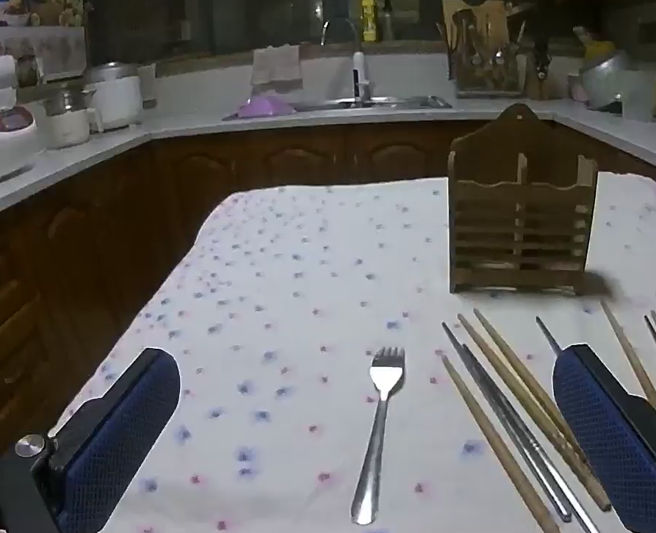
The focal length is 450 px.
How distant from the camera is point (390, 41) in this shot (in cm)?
178.7

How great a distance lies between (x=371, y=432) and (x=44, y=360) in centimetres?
102.4

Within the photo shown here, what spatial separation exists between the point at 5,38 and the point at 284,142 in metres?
1.348

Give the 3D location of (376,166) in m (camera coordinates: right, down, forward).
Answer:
(0.159, -0.332, 1.476)

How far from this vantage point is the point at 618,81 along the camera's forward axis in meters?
1.156

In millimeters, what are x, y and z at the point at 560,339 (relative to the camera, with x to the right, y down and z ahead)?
(199, 68, 354)

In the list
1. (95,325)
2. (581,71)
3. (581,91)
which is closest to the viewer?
(95,325)

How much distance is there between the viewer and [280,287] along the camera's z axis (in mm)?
490

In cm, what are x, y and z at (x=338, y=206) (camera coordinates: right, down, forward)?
(1.6, -9.4, 70.9)

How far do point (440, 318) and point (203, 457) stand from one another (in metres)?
0.242

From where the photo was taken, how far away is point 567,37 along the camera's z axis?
5.711ft

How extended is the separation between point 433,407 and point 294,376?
0.111m

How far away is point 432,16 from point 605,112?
0.966 meters

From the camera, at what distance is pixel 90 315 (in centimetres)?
119.8

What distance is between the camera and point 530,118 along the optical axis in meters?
0.416

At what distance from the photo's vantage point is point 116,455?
82mm

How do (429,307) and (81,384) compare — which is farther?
(81,384)

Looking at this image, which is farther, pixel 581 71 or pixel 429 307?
pixel 581 71

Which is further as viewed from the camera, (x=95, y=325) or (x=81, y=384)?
(x=95, y=325)

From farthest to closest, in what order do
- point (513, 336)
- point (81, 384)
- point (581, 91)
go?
point (581, 91) > point (81, 384) > point (513, 336)

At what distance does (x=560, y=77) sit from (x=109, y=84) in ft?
6.339

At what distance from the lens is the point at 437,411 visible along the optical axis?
0.995ft

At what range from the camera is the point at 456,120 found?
1381 millimetres
